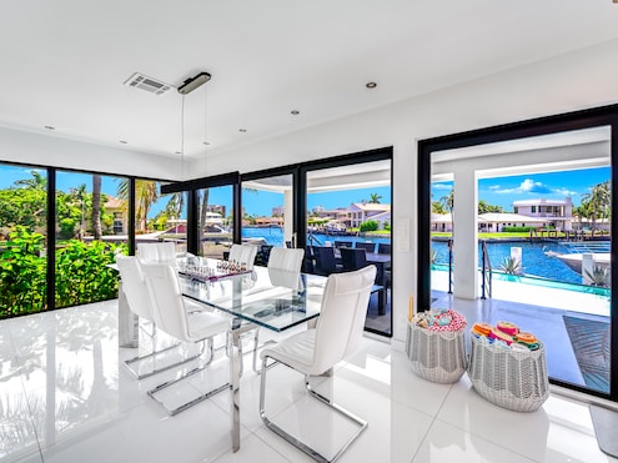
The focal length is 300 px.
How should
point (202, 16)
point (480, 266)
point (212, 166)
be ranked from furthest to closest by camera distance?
point (212, 166)
point (480, 266)
point (202, 16)

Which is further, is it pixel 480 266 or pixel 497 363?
pixel 480 266

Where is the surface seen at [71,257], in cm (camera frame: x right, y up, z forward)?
(-372, -39, 495)

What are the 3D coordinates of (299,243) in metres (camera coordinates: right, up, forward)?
(-0.12, -0.16, 4.19)

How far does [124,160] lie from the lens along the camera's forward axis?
527 centimetres

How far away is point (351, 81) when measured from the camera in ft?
8.74

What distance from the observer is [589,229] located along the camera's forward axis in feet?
7.25

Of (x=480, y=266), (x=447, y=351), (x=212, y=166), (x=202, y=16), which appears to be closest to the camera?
(x=202, y=16)

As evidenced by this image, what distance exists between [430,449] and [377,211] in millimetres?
2443

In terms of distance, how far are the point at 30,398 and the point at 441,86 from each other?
14.1ft

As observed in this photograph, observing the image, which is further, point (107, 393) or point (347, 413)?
point (107, 393)

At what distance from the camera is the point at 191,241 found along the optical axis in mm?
6212

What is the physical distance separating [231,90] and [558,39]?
2711mm

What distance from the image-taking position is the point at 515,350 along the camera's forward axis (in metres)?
2.03

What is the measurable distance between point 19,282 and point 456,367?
571 centimetres

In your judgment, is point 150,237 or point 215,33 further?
point 150,237

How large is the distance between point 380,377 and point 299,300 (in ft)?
3.52

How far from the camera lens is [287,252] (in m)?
3.63

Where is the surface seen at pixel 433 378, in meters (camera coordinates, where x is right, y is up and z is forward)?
(1.05, -1.21, 2.43)

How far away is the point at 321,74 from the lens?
8.38 ft

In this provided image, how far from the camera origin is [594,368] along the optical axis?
90.6 inches

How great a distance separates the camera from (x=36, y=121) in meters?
3.94

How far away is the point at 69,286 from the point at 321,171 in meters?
4.34
